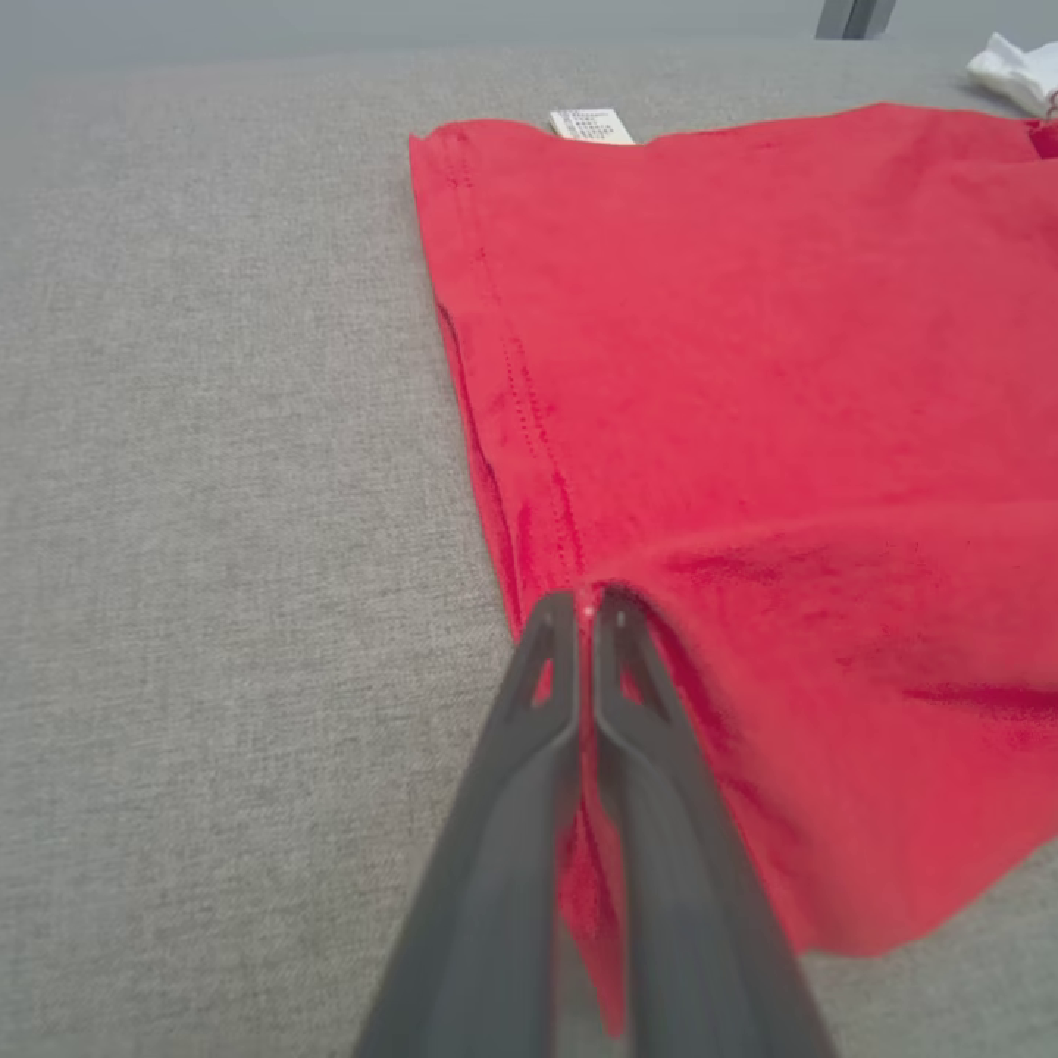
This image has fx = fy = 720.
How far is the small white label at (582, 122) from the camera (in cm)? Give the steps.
True size ≈ 2.7 cm
Opposite edges: (552, 119), (623, 127)
Size in the image = sqrt((623 - 552)^2 + (127 - 119)^2) = 71 px
Distance = focal length * true size / size in the image = 720 * 2.7 / 71 = 27.4 cm
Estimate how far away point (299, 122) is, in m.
0.258
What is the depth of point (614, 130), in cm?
26.2
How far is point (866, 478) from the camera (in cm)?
18.2
